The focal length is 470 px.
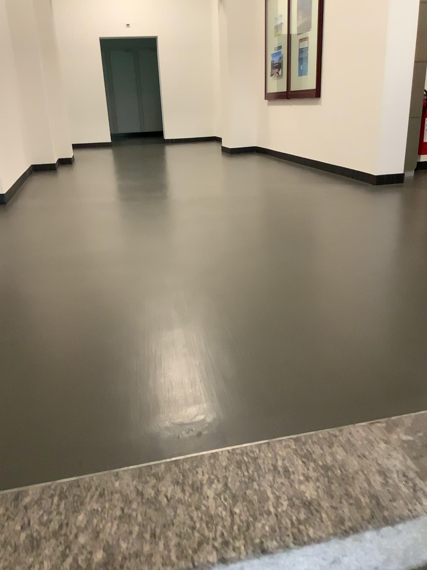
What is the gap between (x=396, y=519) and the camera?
3.24 feet

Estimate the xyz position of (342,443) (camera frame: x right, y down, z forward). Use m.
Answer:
(0.33, 0.41, 1.19)

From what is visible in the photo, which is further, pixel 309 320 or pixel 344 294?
pixel 344 294

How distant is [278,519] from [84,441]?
54 cm

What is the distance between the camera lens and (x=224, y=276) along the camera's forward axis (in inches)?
94.0

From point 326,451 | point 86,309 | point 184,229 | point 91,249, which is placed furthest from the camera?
point 184,229

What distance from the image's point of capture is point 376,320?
1.83 m

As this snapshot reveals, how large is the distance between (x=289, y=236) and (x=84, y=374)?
1824mm

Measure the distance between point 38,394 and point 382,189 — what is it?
148 inches

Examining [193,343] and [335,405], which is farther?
[193,343]

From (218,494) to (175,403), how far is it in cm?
37

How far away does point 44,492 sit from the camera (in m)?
1.08

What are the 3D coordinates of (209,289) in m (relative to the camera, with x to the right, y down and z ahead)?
(-0.02, 0.05, 2.22)

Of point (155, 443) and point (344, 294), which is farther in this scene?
point (344, 294)

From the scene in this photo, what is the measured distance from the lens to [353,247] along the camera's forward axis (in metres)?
2.73

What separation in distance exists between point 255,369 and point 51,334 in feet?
2.76

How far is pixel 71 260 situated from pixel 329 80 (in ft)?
11.4

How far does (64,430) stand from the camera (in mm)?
1281

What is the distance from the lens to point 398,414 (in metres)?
1.29

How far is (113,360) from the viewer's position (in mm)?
1624

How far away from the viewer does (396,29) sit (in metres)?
4.10

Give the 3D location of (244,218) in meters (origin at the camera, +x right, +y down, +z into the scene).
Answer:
(0.24, -0.45, 3.50)

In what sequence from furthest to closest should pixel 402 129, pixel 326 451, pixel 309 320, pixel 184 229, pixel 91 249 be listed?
1. pixel 402 129
2. pixel 184 229
3. pixel 91 249
4. pixel 309 320
5. pixel 326 451
